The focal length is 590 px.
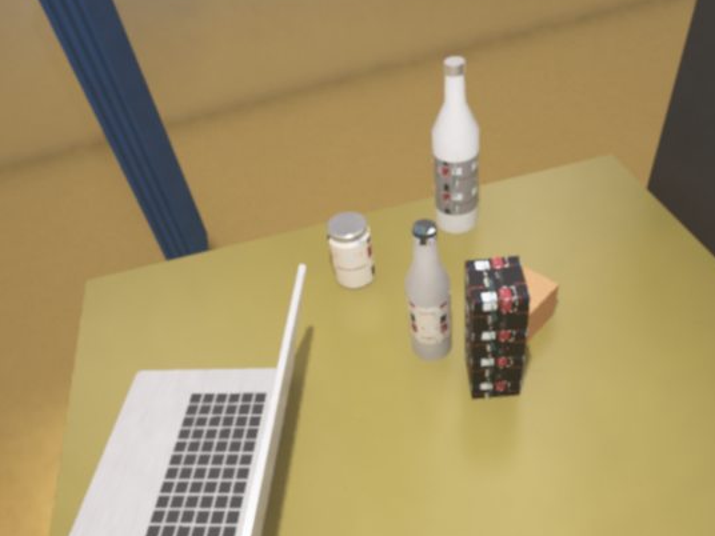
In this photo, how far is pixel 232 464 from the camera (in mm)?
770

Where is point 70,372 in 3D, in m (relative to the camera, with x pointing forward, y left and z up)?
(2.152, 1.022, -0.373)

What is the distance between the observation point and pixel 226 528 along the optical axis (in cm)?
70.9

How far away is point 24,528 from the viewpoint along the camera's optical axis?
1.741 metres

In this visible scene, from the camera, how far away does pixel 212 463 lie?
77.5 cm

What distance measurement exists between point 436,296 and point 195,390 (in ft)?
1.241

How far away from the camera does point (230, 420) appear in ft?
2.689

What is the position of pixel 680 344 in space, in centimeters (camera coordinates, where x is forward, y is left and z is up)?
(82.5, -46.1, -10.9)

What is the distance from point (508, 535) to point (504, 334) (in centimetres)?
23.2

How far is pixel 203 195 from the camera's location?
284.7cm

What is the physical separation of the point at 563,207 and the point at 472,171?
8.40 inches

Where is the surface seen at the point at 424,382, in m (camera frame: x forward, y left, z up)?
(0.838, -0.096, -0.162)

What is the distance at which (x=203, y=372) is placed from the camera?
2.914 feet

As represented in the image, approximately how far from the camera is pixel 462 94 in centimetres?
90.2

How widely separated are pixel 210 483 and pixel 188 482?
2.9cm

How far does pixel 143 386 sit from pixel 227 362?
0.124 metres

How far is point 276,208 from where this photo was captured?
269.9 centimetres
